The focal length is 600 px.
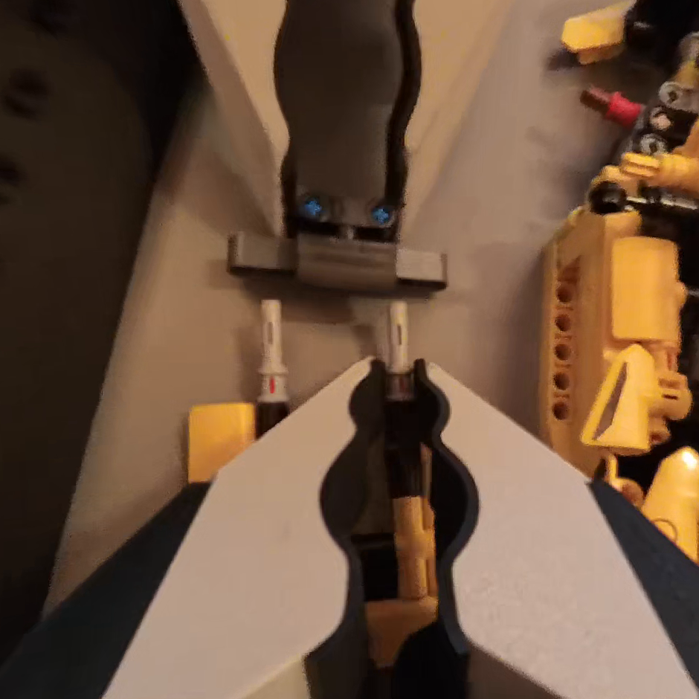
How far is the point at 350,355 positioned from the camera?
0.16 metres

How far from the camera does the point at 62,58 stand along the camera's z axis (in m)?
0.15

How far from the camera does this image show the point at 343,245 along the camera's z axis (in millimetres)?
147

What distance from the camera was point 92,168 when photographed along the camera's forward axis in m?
0.15

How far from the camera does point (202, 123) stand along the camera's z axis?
175 mm

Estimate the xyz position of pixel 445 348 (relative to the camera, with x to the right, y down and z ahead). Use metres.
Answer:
(0.027, 0.001, 0.161)

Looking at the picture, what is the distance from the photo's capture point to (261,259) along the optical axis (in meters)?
0.15

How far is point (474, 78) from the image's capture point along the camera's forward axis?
5.55 inches

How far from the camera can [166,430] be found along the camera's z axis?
0.494ft

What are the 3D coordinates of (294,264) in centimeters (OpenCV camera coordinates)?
(-1.2, -1.9, 15.1)

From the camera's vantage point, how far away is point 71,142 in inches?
5.92
